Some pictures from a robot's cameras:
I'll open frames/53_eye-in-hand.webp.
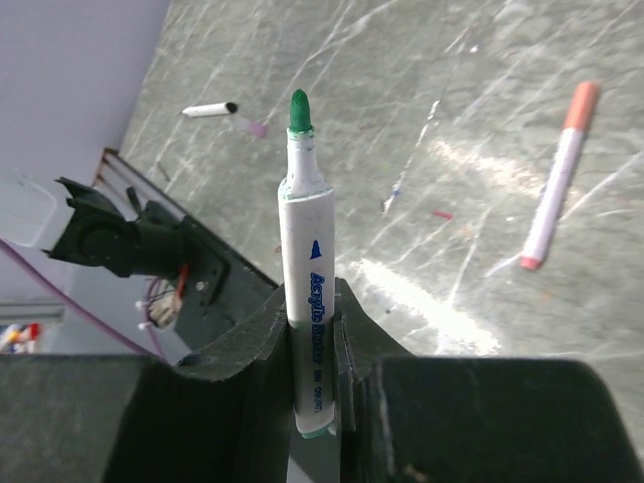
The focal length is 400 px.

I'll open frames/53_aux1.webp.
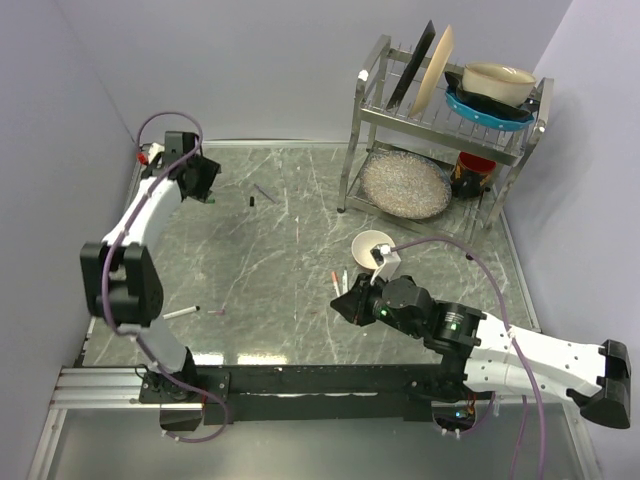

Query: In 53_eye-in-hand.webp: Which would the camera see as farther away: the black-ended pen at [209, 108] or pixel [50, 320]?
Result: pixel [50, 320]
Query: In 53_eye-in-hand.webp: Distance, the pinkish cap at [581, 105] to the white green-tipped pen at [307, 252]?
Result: about 24.0 centimeters
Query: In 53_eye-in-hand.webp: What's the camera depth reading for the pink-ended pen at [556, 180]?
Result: about 24.9 centimeters
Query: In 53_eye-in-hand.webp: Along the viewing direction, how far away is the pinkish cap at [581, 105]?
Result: about 24.6 centimeters
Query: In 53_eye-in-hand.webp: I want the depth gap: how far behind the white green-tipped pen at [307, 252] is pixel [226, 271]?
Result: about 34.6 centimeters
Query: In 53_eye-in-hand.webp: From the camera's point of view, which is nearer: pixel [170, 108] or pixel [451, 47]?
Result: pixel [451, 47]
